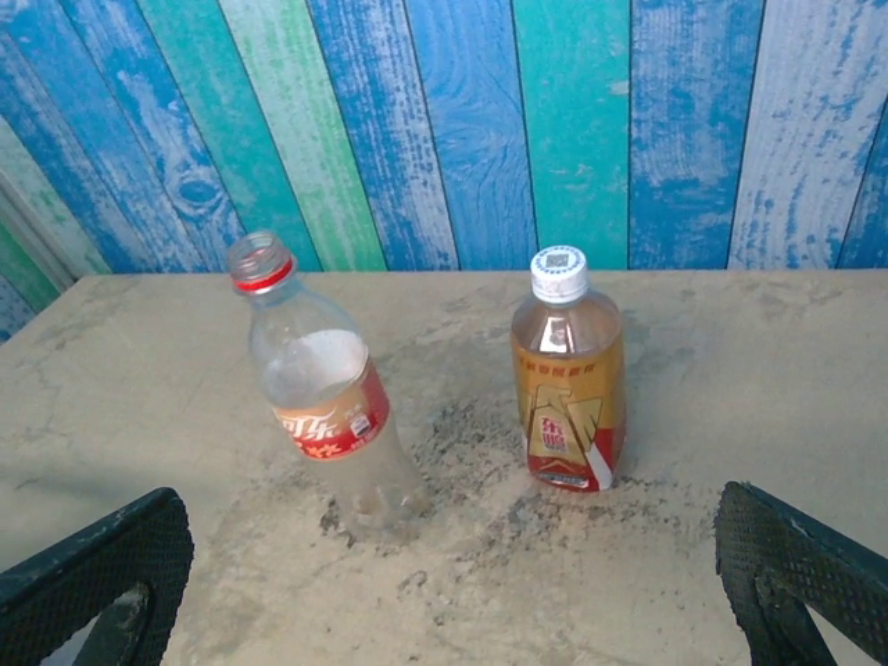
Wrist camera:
If a cursor moved straight across the picture from right to left, would it pass the red-white label at (329, 407) before the white cap at (559, 272)? -> no
After an up-down flip of the picture, where would the red-white label at (329, 407) sit relative to the amber bottle at (566, 375): right or left? -> left
As seen from the camera, a string stretched from the amber bottle at (566, 375) to the gripper would run in which direction, right or left? -> left
